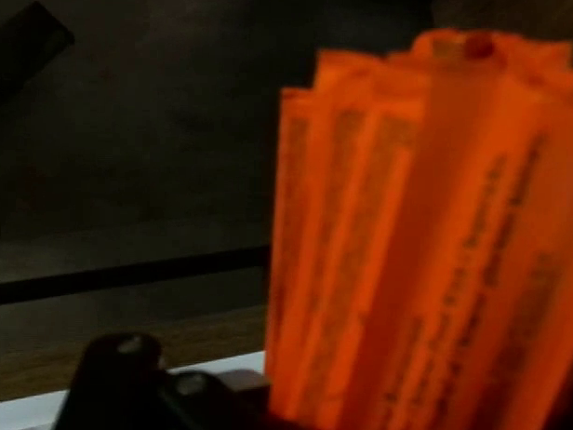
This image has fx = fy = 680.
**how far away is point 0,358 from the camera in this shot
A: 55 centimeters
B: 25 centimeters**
B: 25 centimeters

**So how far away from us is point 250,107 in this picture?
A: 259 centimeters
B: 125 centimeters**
B: 125 centimeters

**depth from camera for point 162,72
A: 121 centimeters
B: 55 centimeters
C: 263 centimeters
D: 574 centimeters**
A: 121 centimeters

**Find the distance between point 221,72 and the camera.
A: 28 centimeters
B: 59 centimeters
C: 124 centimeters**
C: 124 centimeters

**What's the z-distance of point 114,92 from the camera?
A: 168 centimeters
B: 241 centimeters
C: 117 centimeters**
C: 117 centimeters

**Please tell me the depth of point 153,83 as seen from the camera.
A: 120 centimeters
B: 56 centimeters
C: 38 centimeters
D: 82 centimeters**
A: 120 centimeters

